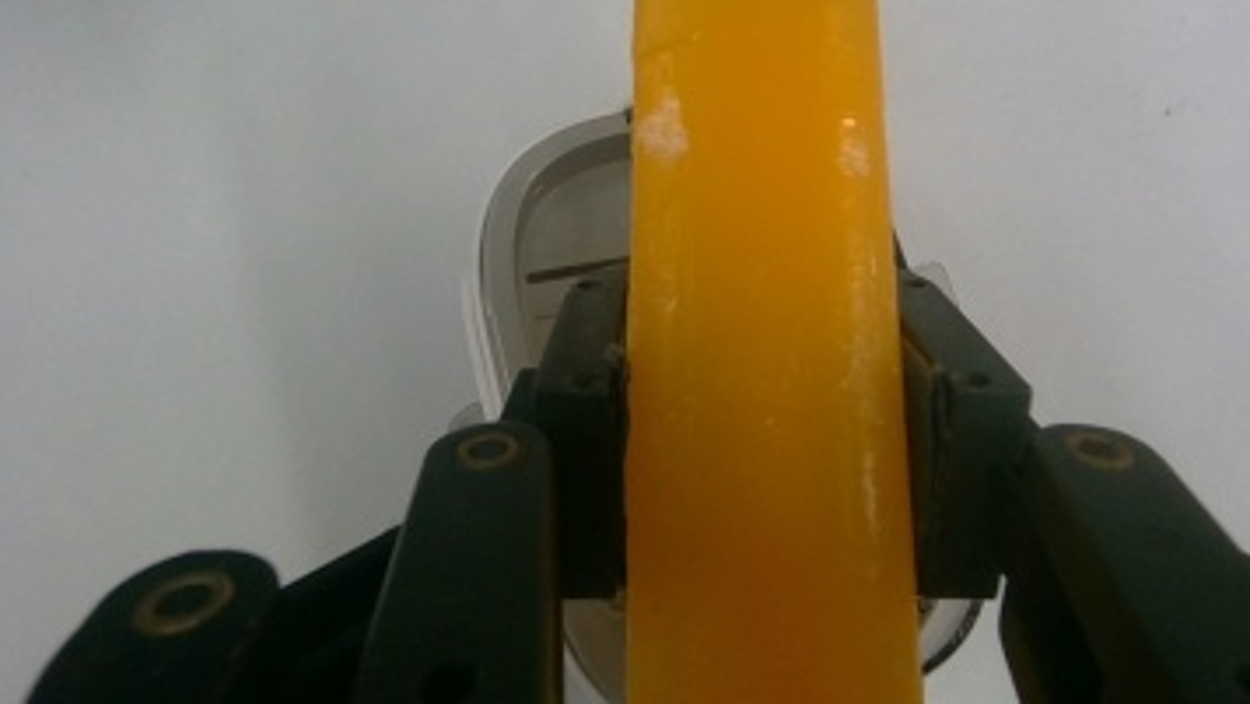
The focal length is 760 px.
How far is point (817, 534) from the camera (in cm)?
7.7
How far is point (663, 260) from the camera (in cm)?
8.4
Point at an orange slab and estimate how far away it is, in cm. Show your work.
Position in the image: (758, 299)
Opposite edges: (628, 311), (898, 306)
Span in the image = sqrt((898 - 628)^2 + (311 - 306)^2) = 270 px
True span ≈ 3.0 cm
Depth = focal length * true span / span in the image = 760 * 3.0 / 270 = 8.4 cm
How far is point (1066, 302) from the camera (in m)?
0.205
